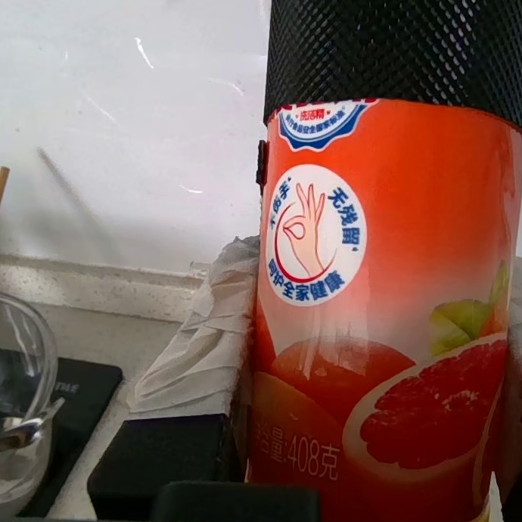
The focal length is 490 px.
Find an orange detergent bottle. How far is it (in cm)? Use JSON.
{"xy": [389, 216], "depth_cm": 8.7}
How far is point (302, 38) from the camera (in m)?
0.09
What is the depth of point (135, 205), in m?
0.37
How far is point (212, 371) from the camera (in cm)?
9.5
